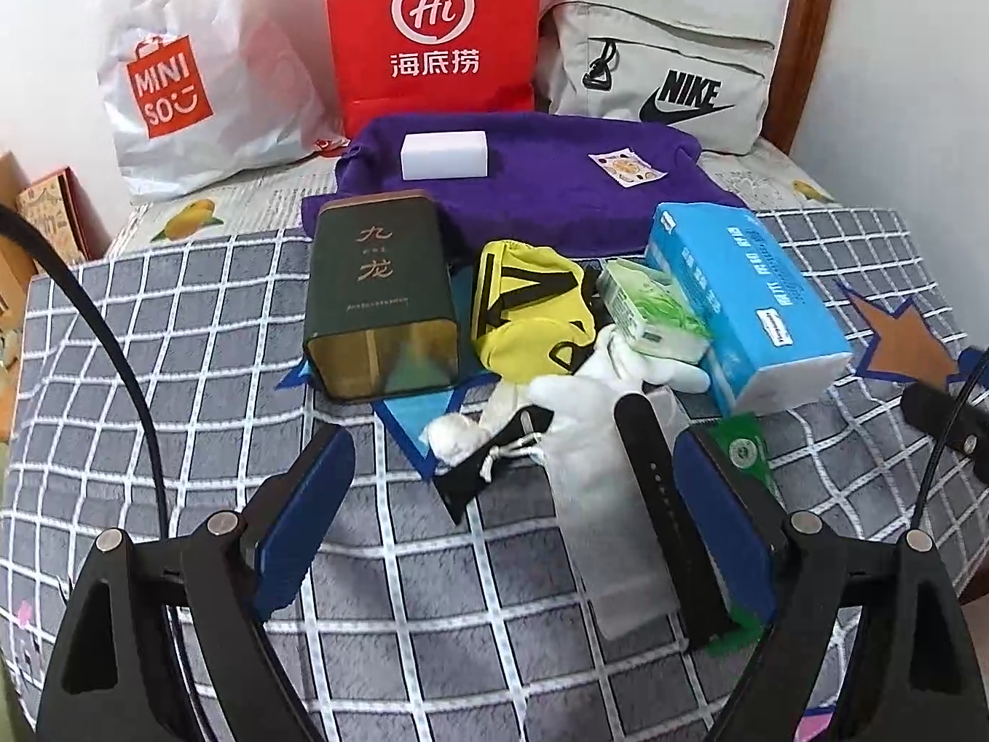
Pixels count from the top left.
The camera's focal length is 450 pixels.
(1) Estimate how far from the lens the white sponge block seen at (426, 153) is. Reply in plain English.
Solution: The white sponge block seen at (426, 153) has a depth from the camera of 39.0 centimeters.
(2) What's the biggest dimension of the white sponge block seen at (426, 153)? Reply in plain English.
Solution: The actual length of the white sponge block seen at (426, 153) is close to 8.1 centimeters.
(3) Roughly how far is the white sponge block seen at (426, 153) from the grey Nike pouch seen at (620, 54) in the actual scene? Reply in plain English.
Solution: From the white sponge block seen at (426, 153) to the grey Nike pouch seen at (620, 54) it is 26.2 centimeters.
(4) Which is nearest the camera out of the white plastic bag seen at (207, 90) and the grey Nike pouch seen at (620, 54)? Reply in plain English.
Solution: Out of the white plastic bag seen at (207, 90) and the grey Nike pouch seen at (620, 54), closest to the camera is the white plastic bag.
